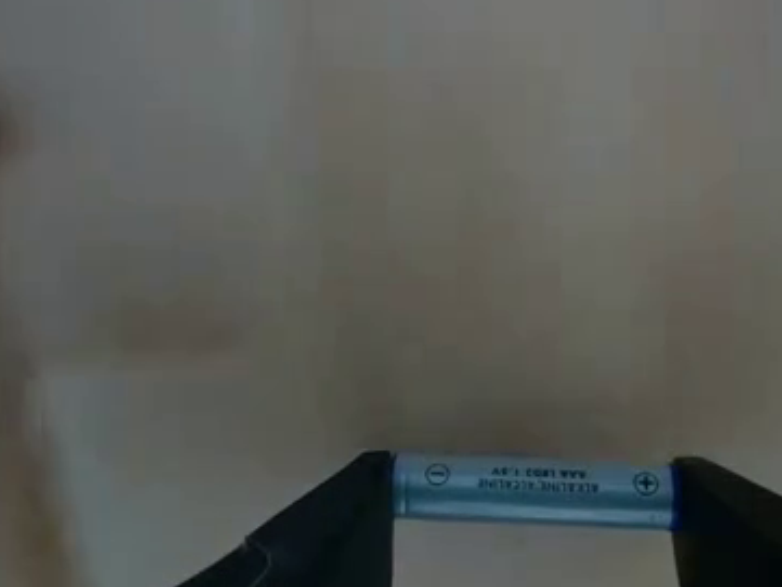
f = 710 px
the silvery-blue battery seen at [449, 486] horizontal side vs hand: left
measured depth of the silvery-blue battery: 4.0 inches
